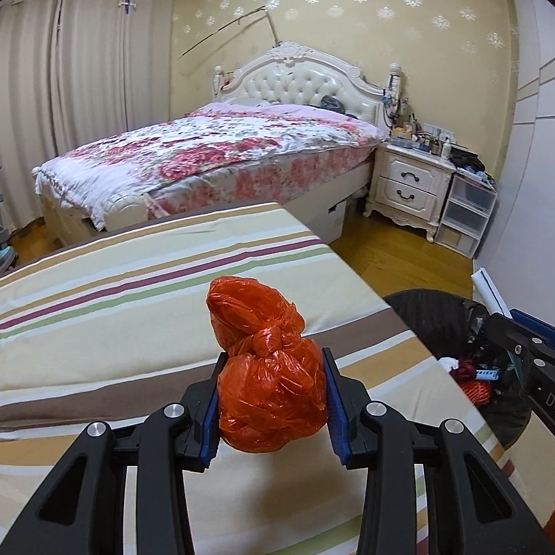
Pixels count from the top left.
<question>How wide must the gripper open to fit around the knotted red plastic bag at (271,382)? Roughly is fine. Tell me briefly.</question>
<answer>Just about 3 cm.</answer>
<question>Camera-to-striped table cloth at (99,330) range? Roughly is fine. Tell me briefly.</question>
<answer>About 20 cm.</answer>
